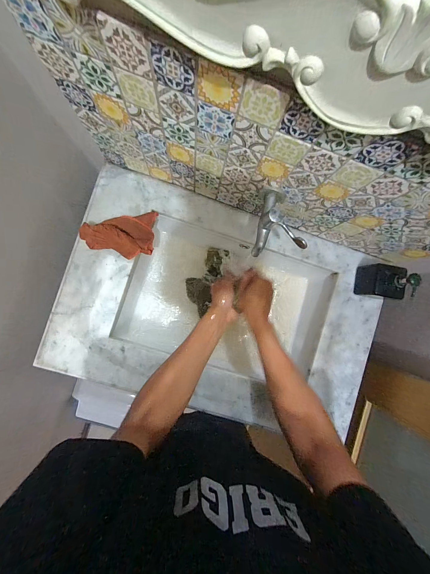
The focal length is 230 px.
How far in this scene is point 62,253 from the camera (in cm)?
55.1

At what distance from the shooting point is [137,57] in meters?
0.24

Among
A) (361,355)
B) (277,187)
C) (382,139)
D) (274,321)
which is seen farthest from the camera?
(274,321)

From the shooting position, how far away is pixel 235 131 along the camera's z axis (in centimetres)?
30.1

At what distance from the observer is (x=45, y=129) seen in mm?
393

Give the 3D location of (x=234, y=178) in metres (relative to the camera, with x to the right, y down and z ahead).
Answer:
(0.034, -0.190, 0.410)

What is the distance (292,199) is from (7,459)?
2.957ft

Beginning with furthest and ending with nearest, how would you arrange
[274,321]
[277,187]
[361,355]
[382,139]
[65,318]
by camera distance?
[274,321] > [361,355] > [65,318] > [277,187] > [382,139]

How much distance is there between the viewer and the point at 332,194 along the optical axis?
1.204 feet

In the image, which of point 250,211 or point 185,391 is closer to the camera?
point 185,391

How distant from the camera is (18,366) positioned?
54.5 centimetres

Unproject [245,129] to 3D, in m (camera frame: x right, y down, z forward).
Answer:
(0.038, -0.195, 0.290)

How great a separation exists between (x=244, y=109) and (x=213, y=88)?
4.0 centimetres

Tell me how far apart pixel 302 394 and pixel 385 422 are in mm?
337

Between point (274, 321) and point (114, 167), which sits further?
point (274, 321)

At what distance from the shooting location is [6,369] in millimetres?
501

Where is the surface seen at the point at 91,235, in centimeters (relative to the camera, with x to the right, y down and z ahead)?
(-24.5, -10.1, 46.6)

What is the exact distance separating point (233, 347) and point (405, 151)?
1.711 ft

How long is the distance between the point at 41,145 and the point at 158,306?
0.41 meters

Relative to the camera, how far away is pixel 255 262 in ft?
2.19

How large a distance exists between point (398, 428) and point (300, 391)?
0.34 meters

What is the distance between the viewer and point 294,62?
18.2 centimetres

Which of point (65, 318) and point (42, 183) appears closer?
point (42, 183)
